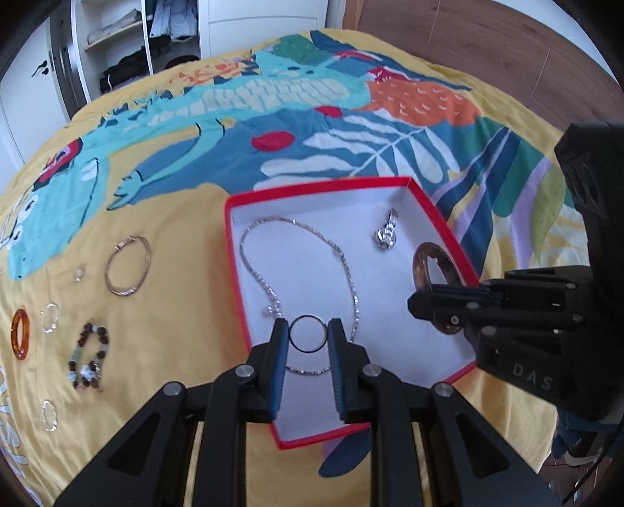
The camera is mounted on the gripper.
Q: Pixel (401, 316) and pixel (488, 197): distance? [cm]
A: 25.2 cm.
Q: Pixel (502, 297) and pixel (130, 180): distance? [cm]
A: 42.8 cm.
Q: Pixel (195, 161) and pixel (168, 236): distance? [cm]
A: 12.6 cm.
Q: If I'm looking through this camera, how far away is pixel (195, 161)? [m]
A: 0.280 m.
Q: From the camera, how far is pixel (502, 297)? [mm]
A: 111 mm.
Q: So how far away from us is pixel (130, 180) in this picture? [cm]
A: 25.9 cm.
